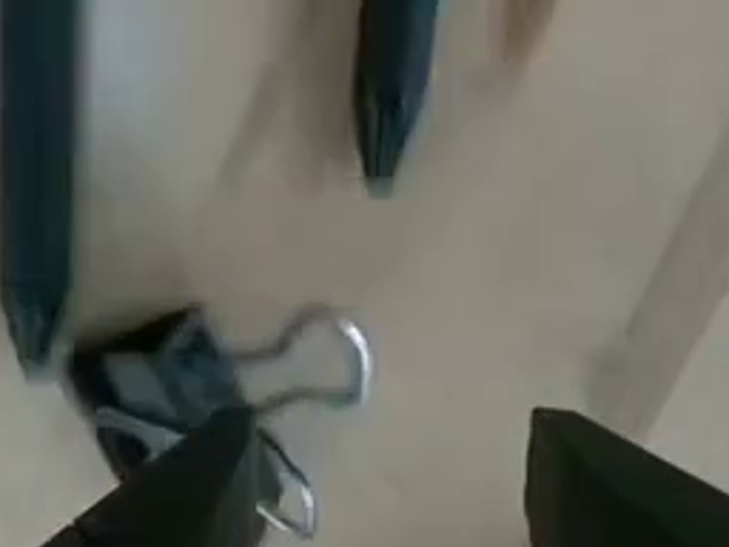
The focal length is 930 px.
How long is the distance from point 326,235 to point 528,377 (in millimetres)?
39

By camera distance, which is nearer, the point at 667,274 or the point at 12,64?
the point at 12,64

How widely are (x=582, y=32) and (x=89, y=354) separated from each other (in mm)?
80

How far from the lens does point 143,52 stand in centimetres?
11.9

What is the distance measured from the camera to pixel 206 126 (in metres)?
0.12

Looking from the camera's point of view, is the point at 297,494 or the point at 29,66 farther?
the point at 297,494

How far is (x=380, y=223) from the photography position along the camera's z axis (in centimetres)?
13.1

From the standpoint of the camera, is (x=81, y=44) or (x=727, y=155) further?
(x=727, y=155)

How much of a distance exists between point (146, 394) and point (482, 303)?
50 millimetres

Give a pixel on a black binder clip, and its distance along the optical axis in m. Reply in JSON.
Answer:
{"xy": [160, 377], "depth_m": 0.126}

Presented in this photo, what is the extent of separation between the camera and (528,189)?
0.437 ft

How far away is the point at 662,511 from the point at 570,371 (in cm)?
6.4

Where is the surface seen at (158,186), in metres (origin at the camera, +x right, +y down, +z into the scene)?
(-0.028, -0.012, 0.125)

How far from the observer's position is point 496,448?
5.69 inches

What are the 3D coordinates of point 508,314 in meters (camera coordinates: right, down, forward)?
(0.021, 0.006, 0.138)

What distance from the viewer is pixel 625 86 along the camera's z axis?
0.13 meters

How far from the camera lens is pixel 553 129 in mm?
131

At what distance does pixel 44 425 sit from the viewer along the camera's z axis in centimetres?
13.2
